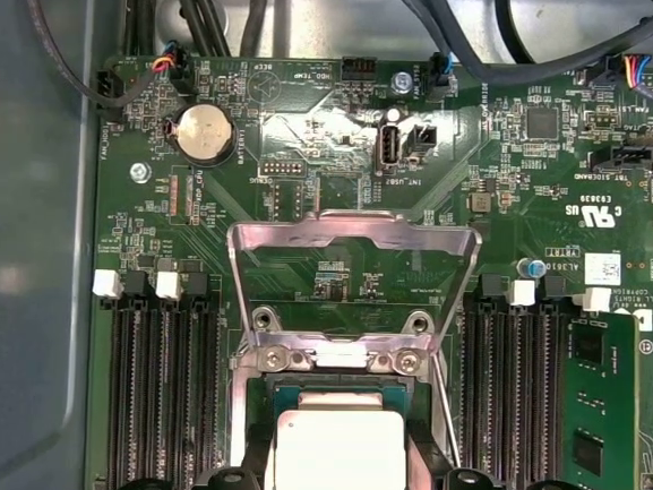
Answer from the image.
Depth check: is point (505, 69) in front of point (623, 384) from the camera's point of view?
No.

